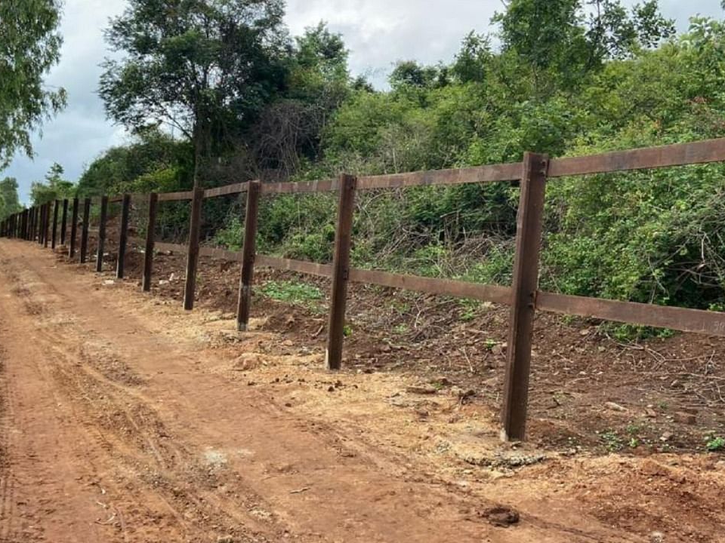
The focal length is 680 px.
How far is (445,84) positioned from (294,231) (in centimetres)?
1084

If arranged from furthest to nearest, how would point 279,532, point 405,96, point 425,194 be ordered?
point 405,96 → point 425,194 → point 279,532

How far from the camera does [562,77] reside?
1344 cm

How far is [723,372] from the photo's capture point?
5596mm

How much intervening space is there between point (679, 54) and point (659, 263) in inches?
256

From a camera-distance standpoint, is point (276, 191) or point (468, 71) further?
point (468, 71)

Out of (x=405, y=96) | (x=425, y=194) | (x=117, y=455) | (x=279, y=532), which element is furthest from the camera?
(x=405, y=96)

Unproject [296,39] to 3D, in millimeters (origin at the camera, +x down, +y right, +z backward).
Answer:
(-7857, -2238, -22929)

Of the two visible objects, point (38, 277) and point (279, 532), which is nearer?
point (279, 532)

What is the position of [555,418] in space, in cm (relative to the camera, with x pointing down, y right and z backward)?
(100, 131, -463)

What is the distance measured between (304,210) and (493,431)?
10.7 m

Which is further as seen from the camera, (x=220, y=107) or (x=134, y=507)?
(x=220, y=107)

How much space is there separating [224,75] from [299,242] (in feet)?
31.6

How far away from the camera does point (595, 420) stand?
4577mm

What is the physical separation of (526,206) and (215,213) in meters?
16.3

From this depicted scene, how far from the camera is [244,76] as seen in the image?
21116 millimetres

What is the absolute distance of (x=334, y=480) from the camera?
3467mm

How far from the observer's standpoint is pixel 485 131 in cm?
1354

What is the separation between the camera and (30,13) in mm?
16565

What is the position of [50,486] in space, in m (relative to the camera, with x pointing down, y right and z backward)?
(1.06, -1.54, -3.32)

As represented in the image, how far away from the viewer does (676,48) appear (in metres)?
12.3

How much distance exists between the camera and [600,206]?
7.79m

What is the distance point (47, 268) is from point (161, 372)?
12348 millimetres
